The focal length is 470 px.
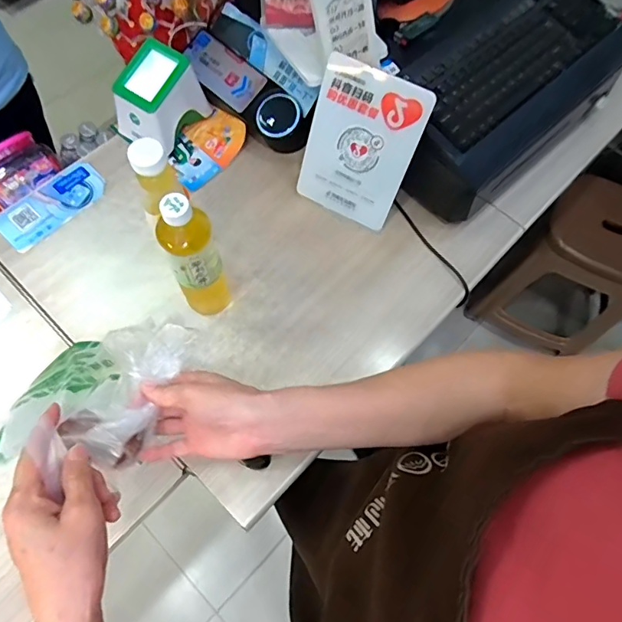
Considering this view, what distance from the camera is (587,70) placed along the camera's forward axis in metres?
0.745

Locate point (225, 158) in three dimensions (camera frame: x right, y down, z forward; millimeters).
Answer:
(-139, -247, 763)

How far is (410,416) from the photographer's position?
40.1 cm

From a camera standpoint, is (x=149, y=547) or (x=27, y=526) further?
(x=149, y=547)

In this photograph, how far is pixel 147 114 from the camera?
2.311ft

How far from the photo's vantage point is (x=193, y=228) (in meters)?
0.511

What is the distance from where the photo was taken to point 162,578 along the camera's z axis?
1245 millimetres

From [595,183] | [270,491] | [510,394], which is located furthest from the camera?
[595,183]

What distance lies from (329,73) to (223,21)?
0.288 metres

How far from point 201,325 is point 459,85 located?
18.86 inches

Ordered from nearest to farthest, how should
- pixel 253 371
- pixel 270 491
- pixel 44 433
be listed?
pixel 44 433 < pixel 270 491 < pixel 253 371

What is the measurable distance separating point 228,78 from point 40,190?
346mm

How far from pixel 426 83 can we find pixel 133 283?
0.489 metres

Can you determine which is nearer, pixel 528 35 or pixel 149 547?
pixel 528 35

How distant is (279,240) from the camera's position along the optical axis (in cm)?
73.5

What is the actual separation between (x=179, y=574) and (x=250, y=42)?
1.288 metres

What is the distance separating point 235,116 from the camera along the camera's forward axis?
0.758m

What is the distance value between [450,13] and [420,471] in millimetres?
723

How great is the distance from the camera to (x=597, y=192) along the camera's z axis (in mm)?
1201

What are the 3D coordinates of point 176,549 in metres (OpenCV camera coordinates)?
(-0.374, 0.664, 1.276)

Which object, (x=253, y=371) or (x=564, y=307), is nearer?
(x=253, y=371)

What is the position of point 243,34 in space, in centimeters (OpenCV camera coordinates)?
(-10.9, -44.8, 76.7)

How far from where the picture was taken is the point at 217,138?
2.548 ft
